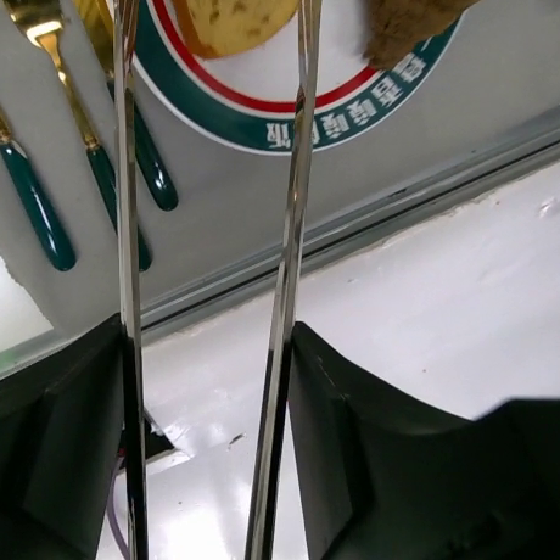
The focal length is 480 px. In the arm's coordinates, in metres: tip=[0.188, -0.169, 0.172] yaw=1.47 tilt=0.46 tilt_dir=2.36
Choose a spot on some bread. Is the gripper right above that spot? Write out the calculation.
Bread: at (228, 15)
Going straight down, the gripper lands at: (138, 173)
Error right in the picture ≈ 0.045 m
Error up in the picture ≈ 0.082 m
Picture right, in the arm's axes = (cos(yaw), sin(yaw)) = (cos(1.47), sin(1.47)) = (0.101, 0.995)
Picture up, in the arm's axes = (-sin(yaw), cos(yaw)) = (-0.995, 0.101)
Move = error right * picture right + error up * picture up = 0.045 * (0.101, 0.995) + 0.082 * (-0.995, 0.101) = (-0.077, 0.053) m
Goal = tip + move = (0.188, -0.169) + (-0.077, 0.053) = (0.111, -0.116) m
Distance to move = sqrt((-0.077)^2 + 0.053^2) = 0.093 m
Lined up (within 0.02 m)? 0.093 >= 0.02, so no
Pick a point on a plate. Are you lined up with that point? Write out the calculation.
Plate: at (235, 100)
Going straight down, the gripper lands at: (138, 173)
Error right in the picture ≈ 0.056 m
Error up in the picture ≈ 0.039 m
Picture right, in the arm's axes = (cos(yaw), sin(yaw)) = (cos(1.47), sin(1.47)) = (0.101, 0.995)
Picture up, in the arm's axes = (-sin(yaw), cos(yaw)) = (-0.995, 0.101)
Move = error right * picture right + error up * picture up = 0.056 * (0.101, 0.995) + 0.039 * (-0.995, 0.101) = (-0.033, 0.060) m
Goal = tip + move = (0.188, -0.169) + (-0.033, 0.060) = (0.155, -0.109) m
Distance to move = sqrt((-0.033)^2 + 0.060^2) = 0.068 m
Lined up (within 0.02 m)? 0.068 >= 0.02, so no
